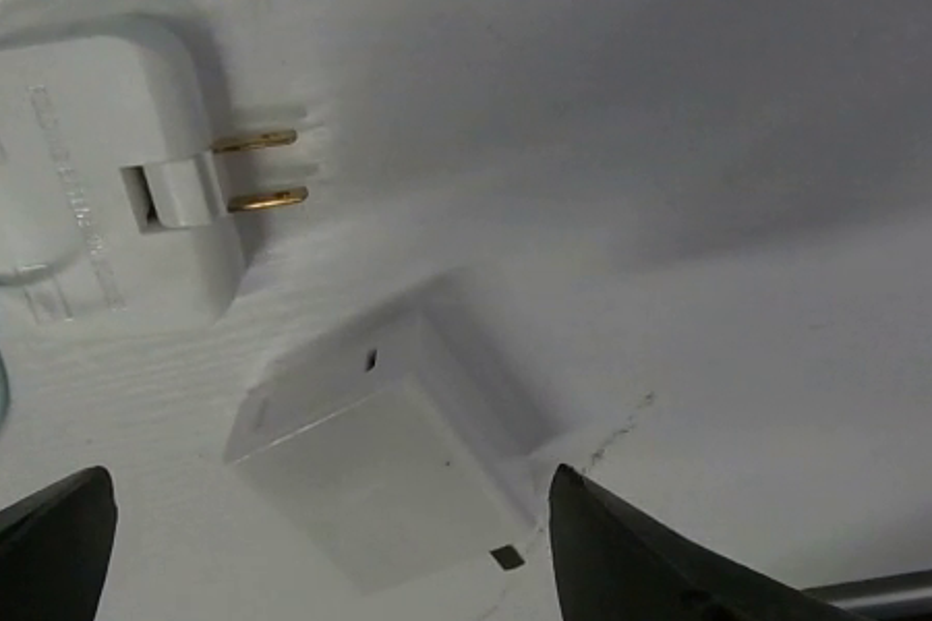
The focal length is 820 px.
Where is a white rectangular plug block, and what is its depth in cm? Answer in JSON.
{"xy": [373, 444], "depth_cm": 18.3}
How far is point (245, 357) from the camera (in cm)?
20.6
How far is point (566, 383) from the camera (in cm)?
20.2
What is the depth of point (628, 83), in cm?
15.8
